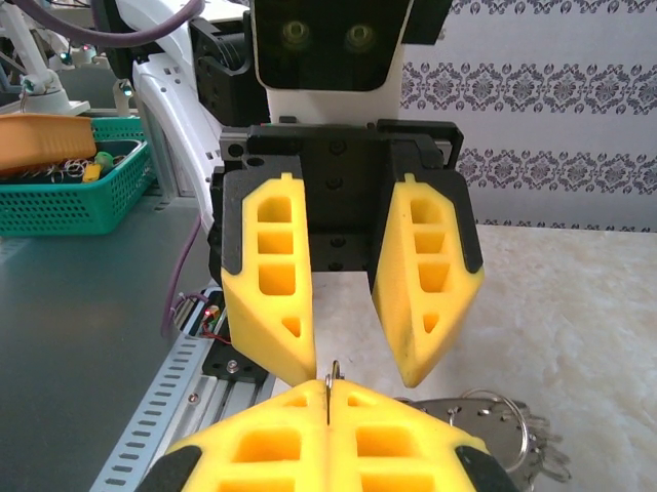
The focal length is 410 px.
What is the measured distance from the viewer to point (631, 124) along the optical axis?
622 mm

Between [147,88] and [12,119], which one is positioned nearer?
[147,88]

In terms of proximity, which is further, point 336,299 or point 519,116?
point 519,116

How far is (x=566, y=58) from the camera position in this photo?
584 mm

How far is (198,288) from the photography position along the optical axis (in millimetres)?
551

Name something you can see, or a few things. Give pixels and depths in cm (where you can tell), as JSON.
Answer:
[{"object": "green basket", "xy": [72, 190], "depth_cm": 59.0}, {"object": "keyring", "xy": [482, 412]}]

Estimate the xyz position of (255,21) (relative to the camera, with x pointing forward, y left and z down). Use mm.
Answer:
(116, 21, -66)

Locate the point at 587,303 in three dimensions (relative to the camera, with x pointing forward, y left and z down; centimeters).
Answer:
(51.1, -33.1, 6.8)

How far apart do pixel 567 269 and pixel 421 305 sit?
0.55 meters

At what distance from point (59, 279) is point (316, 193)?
22.11 inches

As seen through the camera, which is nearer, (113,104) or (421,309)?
(421,309)

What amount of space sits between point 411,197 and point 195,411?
35.4cm

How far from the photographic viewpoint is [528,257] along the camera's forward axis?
0.59m

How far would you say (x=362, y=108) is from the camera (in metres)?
0.15

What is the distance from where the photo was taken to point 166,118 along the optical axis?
41.6cm

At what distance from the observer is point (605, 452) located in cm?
35.5

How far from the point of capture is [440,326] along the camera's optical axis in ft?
0.37

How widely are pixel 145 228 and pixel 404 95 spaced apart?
47.9 cm
